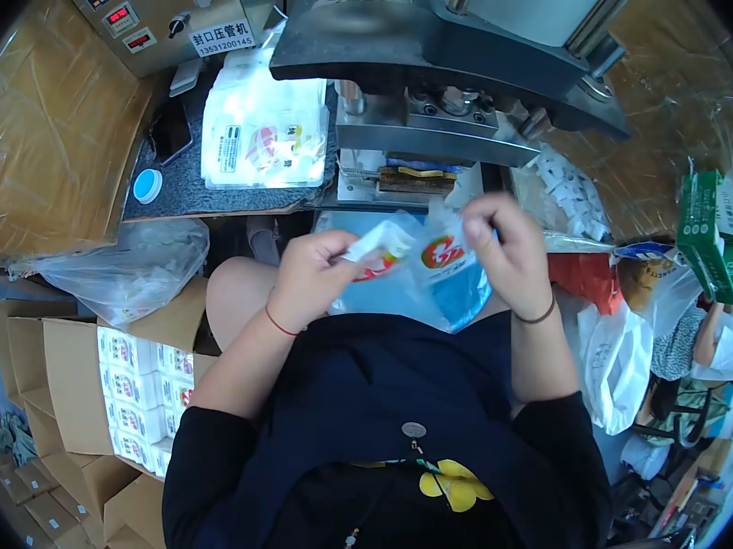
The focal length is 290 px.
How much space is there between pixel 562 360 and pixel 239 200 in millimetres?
492

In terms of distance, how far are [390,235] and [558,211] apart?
32.8cm

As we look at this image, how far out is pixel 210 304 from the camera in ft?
1.533

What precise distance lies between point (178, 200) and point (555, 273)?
0.996 m

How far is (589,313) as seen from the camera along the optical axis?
2.301ft

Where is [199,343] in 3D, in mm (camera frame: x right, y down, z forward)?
(-452, 188, 658)

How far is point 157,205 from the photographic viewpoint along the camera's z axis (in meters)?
0.376

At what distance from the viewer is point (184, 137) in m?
0.420

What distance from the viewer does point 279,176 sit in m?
0.387

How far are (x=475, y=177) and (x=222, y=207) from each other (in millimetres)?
390

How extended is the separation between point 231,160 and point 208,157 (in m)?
0.040

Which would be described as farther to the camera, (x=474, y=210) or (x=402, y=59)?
(x=474, y=210)

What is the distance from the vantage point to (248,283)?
0.460m

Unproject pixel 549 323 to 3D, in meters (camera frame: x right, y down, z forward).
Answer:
(0.199, 0.054, 0.259)

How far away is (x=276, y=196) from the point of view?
0.383 meters

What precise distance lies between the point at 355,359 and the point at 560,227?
38.4 centimetres

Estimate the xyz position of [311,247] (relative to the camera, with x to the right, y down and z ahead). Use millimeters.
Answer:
(-56, -27, 283)

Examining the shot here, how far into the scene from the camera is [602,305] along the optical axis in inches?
21.57

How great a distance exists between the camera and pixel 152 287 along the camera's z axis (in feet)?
1.844
